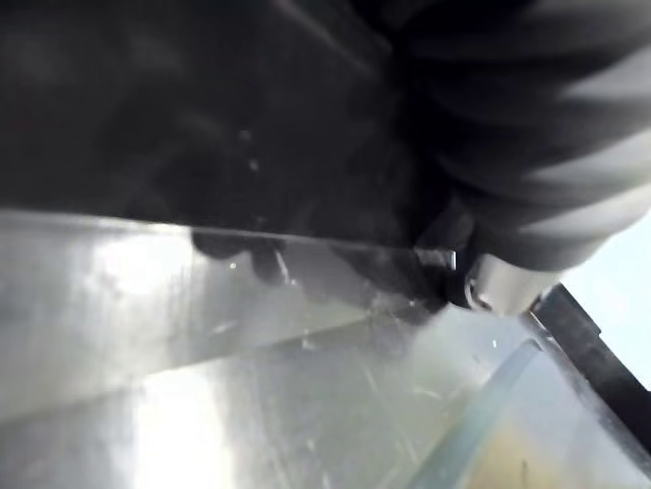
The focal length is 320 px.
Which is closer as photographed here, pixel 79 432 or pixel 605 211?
pixel 79 432

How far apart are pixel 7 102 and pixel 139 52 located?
0.142ft

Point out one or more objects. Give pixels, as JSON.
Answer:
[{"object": "box wall", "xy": [204, 387]}]

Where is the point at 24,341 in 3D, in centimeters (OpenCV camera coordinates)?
(-6.8, 1.7, 7.0)

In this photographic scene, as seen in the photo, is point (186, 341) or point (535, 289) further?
point (535, 289)

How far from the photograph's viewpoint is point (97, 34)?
53 millimetres

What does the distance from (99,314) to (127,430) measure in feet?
0.094

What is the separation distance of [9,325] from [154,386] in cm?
3.3

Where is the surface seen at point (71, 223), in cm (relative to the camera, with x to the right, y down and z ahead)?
(-7.1, -1.1, 8.7)

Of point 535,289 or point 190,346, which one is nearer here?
point 190,346

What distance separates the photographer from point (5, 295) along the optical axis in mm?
71

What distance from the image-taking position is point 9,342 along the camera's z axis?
0.221 feet

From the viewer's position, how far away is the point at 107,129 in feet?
0.286

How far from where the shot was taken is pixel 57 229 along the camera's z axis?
0.272ft

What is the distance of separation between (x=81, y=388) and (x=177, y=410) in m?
0.021

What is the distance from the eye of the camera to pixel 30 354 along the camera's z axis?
0.226ft

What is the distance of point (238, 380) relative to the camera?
0.304ft

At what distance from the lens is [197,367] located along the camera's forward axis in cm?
8.5
